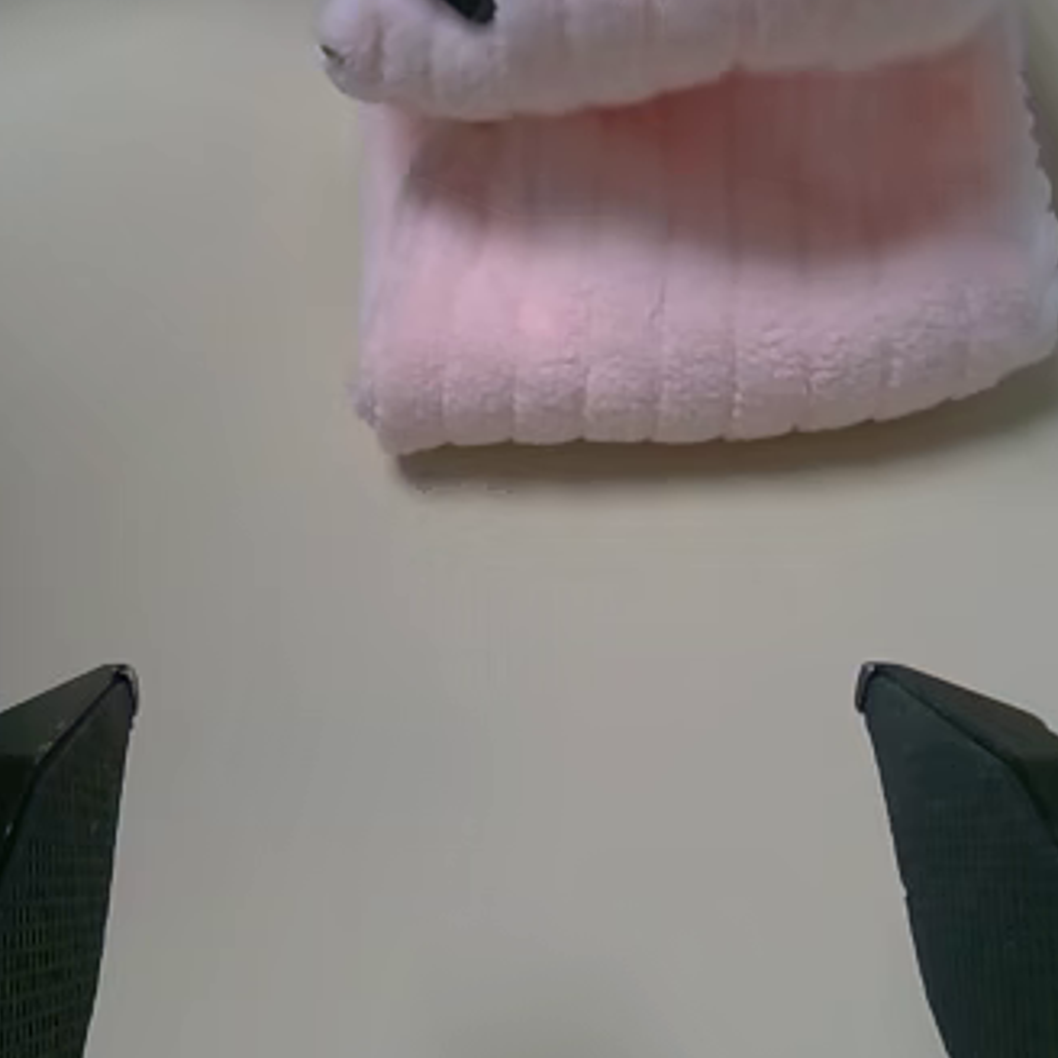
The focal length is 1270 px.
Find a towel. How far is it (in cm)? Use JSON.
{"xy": [662, 220], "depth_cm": 24.7}
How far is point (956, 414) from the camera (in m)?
0.235
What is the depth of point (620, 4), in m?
0.210
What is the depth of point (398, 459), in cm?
25.9
